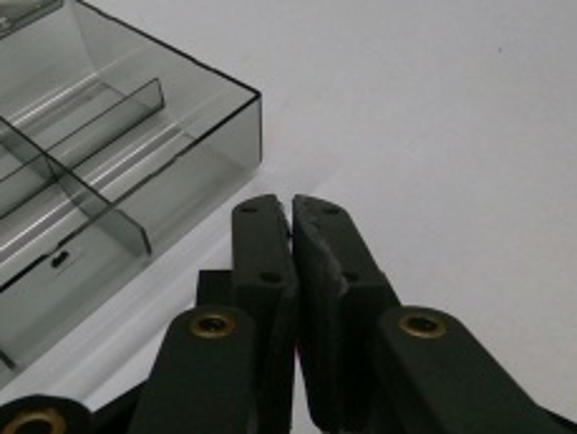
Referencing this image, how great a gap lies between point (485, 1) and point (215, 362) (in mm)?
307

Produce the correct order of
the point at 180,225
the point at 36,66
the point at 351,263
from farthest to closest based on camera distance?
the point at 36,66 → the point at 180,225 → the point at 351,263

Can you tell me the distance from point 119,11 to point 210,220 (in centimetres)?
17.4

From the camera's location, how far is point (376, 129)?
24.9 cm

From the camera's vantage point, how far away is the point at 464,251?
20.7 cm

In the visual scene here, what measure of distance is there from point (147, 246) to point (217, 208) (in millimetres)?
39

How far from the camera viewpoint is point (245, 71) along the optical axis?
27.9 centimetres

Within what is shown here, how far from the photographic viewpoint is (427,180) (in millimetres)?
228

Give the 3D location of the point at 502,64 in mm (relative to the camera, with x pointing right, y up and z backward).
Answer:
(103, 74, -276)

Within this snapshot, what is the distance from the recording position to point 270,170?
9.24 inches

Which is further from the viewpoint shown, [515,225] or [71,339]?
[515,225]

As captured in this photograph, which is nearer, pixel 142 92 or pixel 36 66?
pixel 142 92

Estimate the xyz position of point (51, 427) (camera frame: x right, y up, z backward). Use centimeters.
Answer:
(-2.6, -2.3, -5.8)

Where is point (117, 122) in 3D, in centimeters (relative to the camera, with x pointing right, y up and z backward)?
(-7.3, 4.0, -23.0)

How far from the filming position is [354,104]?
0.260 meters

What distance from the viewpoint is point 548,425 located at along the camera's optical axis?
0.058 metres

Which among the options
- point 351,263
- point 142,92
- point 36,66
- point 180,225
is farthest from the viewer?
point 36,66

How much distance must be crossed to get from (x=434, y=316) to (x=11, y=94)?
0.240 meters

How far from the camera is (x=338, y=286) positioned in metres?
0.083

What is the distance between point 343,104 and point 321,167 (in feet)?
0.138

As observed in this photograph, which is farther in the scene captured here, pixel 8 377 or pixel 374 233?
pixel 374 233

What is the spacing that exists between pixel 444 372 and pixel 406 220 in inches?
6.01

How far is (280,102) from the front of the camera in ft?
0.861
